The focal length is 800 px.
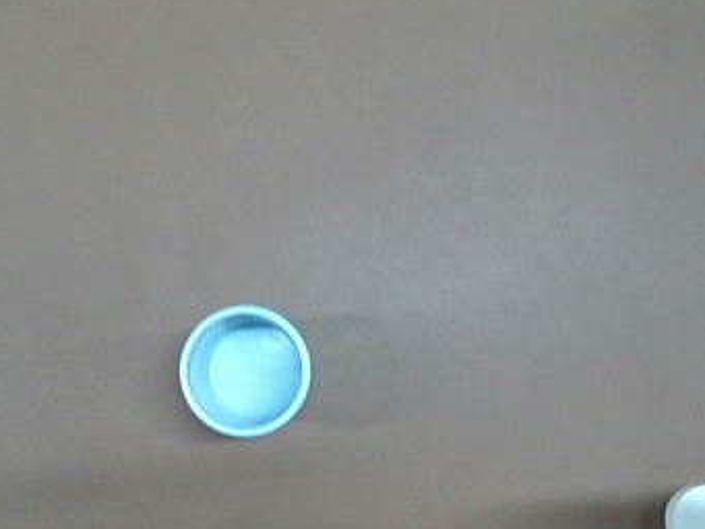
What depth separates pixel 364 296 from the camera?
25.60 inches

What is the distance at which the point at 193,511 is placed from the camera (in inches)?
24.62

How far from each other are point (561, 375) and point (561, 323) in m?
0.042

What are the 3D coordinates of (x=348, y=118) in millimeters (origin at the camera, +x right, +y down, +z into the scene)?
(-4, -117, 666)

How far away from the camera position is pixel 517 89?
67.3 cm

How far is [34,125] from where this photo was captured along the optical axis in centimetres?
65.7

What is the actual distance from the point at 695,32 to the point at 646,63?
0.049 m

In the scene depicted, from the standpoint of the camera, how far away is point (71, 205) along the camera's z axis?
0.651 metres

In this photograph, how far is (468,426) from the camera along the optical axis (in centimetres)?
64.1

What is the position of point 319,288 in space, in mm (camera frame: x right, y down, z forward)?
(-27, 20, 650)

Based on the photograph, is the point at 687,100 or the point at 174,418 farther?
the point at 687,100

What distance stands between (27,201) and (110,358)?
0.145 meters

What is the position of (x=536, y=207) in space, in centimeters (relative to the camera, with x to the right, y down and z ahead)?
(14.9, -4.5, 66.3)

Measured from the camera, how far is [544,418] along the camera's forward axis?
25.35 inches

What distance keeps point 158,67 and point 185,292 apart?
0.610ft

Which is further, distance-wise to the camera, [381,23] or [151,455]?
[381,23]

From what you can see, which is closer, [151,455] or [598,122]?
[151,455]

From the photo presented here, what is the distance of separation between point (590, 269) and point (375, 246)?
0.577 feet

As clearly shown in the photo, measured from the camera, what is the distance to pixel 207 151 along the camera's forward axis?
2.162 feet

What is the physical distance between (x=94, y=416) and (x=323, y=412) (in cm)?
18.6

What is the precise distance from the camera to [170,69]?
2.183 feet
